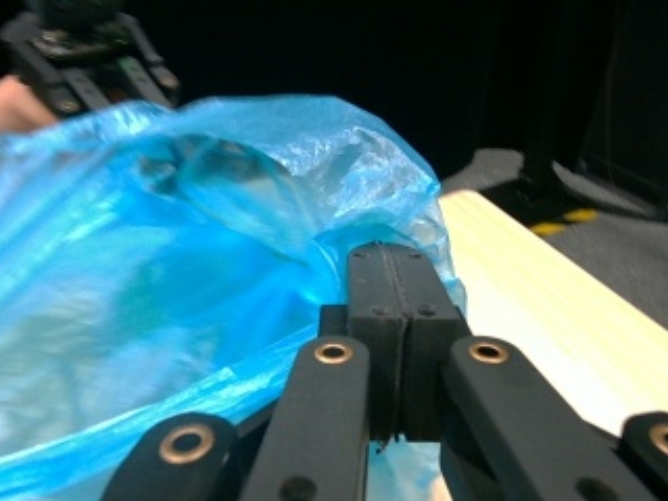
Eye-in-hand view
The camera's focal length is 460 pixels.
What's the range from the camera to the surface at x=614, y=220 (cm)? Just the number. 163.0
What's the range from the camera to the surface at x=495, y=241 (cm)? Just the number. 65.3
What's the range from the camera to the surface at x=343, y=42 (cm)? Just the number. 131.0
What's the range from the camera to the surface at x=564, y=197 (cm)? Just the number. 172.6
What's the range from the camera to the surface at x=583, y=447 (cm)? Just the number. 5.2
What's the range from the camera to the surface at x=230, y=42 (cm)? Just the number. 117.5
